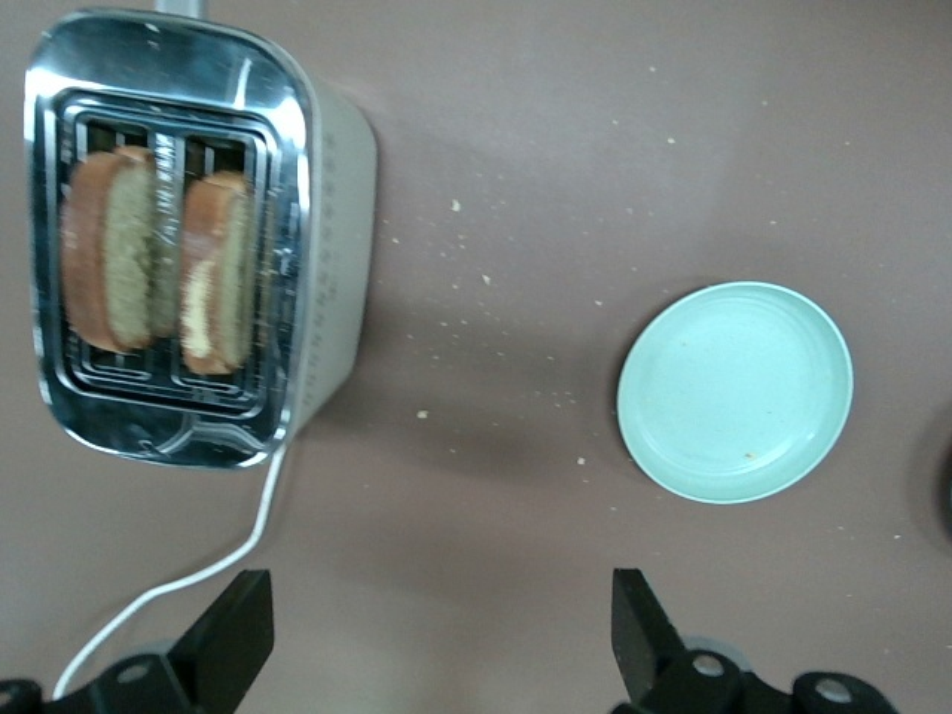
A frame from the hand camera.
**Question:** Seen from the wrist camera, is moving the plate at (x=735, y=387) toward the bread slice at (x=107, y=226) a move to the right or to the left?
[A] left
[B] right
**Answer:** [A] left

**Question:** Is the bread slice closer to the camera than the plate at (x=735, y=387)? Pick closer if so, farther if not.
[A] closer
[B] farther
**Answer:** [A] closer

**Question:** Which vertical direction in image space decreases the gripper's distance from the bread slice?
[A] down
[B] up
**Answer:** [B] up

